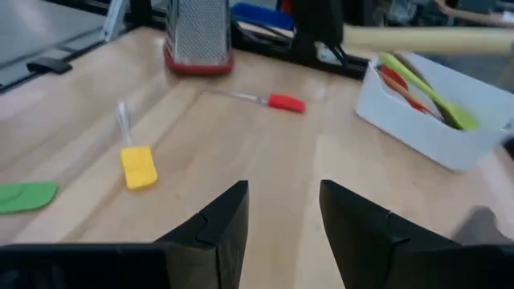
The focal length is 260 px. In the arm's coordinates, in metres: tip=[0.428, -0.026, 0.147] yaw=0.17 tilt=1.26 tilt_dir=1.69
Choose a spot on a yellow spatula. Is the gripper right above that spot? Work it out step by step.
Yellow spatula: pixel (136, 155)
Spot straight below the gripper: below the image
Offset right in the image ~ -0.130 m
Offset up in the image ~ 0.149 m
Image right, in the arm's axes = (cos(yaw), sin(yaw)) = (cos(0.17), sin(0.17)) = (0.986, 0.169)
Image up, in the arm's axes = (-sin(yaw), cos(yaw)) = (-0.169, 0.986)
Move = offset right * image right + offset up * image up = -0.130 * (0.986, 0.169) + 0.149 * (-0.169, 0.986) = (-0.153, 0.125) m
Goal = tip + move = (0.428, -0.026) + (-0.153, 0.125) = (0.275, 0.099) m
Length of the move = sqrt((-0.153)**2 + 0.125**2) = 0.198 m
Lined up (within 0.02 m)? 0.198 >= 0.02, so no
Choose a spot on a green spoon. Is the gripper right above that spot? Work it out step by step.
Green spoon: pixel (463, 121)
Spot straight below the gripper: below the image
Offset right in the image ~ 0.314 m
Offset up in the image ~ 0.257 m
Image right, in the arm's axes = (cos(yaw), sin(yaw)) = (cos(0.17), sin(0.17)) = (0.986, 0.169)
Image up, in the arm's axes = (-sin(yaw), cos(yaw)) = (-0.169, 0.986)
Move = offset right * image right + offset up * image up = 0.314 * (0.986, 0.169) + 0.257 * (-0.169, 0.986) = (0.266, 0.306) m
Goal = tip + move = (0.428, -0.026) + (0.266, 0.306) = (0.694, 0.280) m
Length of the move = sqrt(0.266**2 + 0.306**2) = 0.405 m
Lined up (within 0.02 m)? 0.405 >= 0.02, so no
